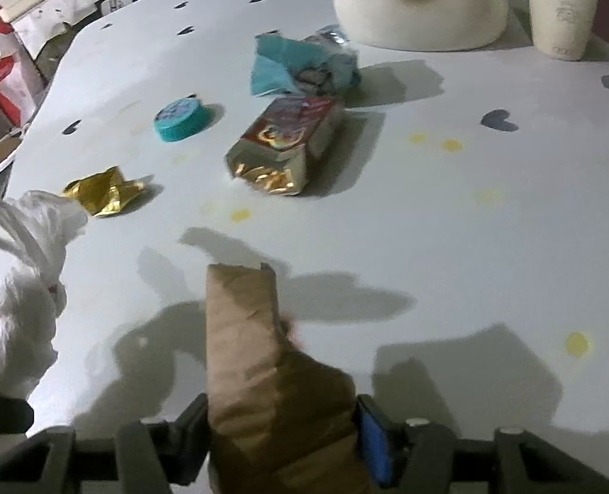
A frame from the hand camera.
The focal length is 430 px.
Q1. Can you tell how much farther the camera is from the point at (533,120) than from the point at (65,454) (millimeters)?
A1. Approximately 222 mm.

Q2. Can you tell how much farther the camera is from the point at (113,214) than from the point at (327,480) (millimeters)?
A2. Approximately 222 mm.

Q3. Can you tell how much farther the camera is from the point at (47,15) than from the point at (540,246) (millimeters)?
A3. Approximately 609 mm.

Q4. The point at (396,101) to the point at (533,120), how far (millimeters)?
A4. Just about 111 mm.

Q5. Any idea how far the point at (47,15) is from the point at (327,480) (millimeters)?
A5. It's about 1173 mm.

